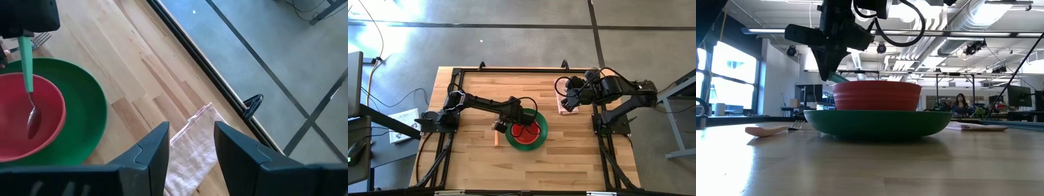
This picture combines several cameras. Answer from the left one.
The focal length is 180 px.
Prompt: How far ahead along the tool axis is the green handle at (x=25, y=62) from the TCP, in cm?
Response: 20.6 centimetres

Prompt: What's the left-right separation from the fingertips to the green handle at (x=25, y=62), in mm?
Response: 271 millimetres left

